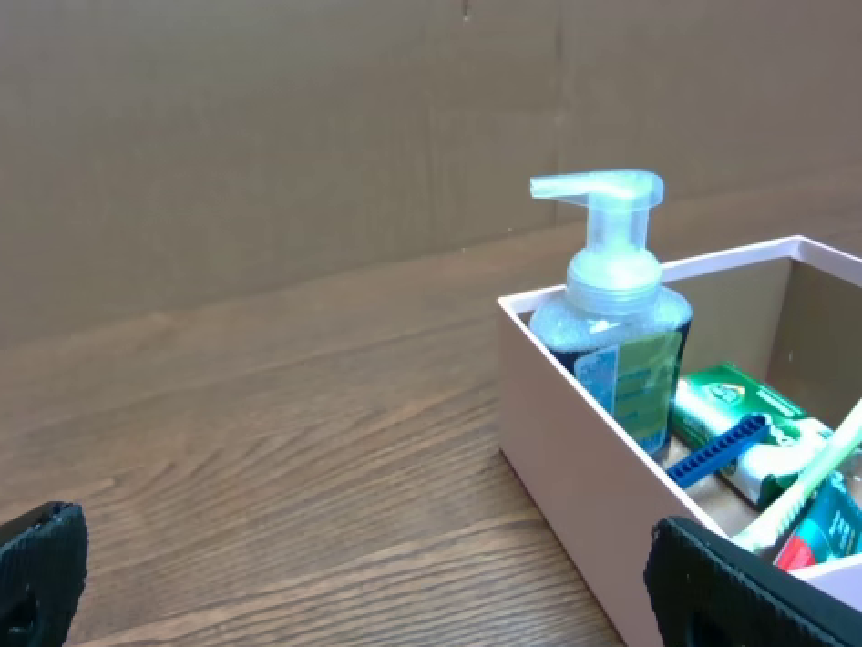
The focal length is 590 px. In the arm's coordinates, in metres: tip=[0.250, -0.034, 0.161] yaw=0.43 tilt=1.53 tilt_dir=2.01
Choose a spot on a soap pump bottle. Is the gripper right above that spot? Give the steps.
Soap pump bottle: at (611, 327)
Going straight down, the gripper lands: below the picture
Error right in the picture ≈ 0.109 m
Error up in the picture ≈ 0.178 m
Picture right, in the arm's axes = (cos(yaw), sin(yaw)) = (cos(0.43), sin(0.43)) = (0.909, 0.417)
Picture up, in the arm's axes = (-sin(yaw), cos(yaw)) = (-0.417, 0.909)
Move = error right * picture right + error up * picture up = 0.109 * (0.909, 0.417) + 0.178 * (-0.417, 0.909) = (0.025, 0.207) m
New position = tip + move = (0.250, -0.034) + (0.025, 0.207) = (0.275, 0.173) m
Distance to move = sqrt(0.025^2 + 0.207^2) = 0.209 m
Lined up (within 0.02 m)? 0.209 >= 0.02, so no
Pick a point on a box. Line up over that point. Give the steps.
Box: at (826, 325)
Going straight down, the gripper lands: below the picture
Error right in the picture ≈ 0.249 m
Error up in the picture ≈ 0.225 m
Picture right, in the arm's axes = (cos(yaw), sin(yaw)) = (cos(0.43), sin(0.43)) = (0.909, 0.417)
Picture up, in the arm's axes = (-sin(yaw), cos(yaw)) = (-0.417, 0.909)
Move = error right * picture right + error up * picture up = 0.249 * (0.909, 0.417) + 0.225 * (-0.417, 0.909) = (0.133, 0.308) m
New position = tip + move = (0.250, -0.034) + (0.133, 0.308) = (0.383, 0.274) m
Distance to move = sqrt(0.133^2 + 0.308^2) = 0.335 m
Lined up already (within 0.02 m)? 0.335 >= 0.02, so no
